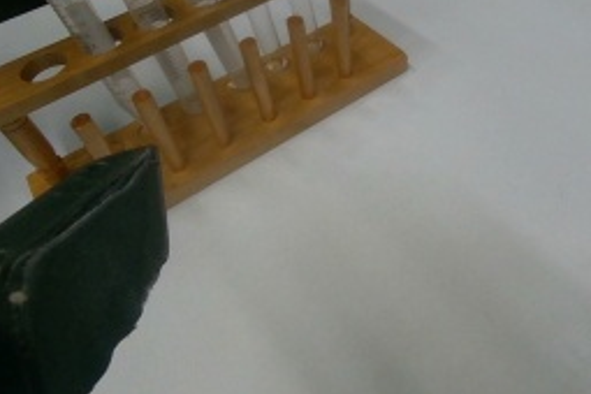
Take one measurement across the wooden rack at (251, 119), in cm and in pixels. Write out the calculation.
Real size ≈ 8.9 cm
Edges: (158, 29), (220, 176)
Apparent size = √((220 − 158)² + (176 − 29)²) = 160 px
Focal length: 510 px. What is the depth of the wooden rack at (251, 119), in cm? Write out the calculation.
Depth = focal length × real size / apparent size = 510 × 8.9 / 160 = 28.4 cm
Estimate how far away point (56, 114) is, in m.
0.355
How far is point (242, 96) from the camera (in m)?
0.328
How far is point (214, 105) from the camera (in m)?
0.274
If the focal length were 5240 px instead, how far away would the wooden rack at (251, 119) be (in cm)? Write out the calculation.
Depth = focal length × real size / apparent size = 5240 × 8.9 / 160 = 291.5 cm
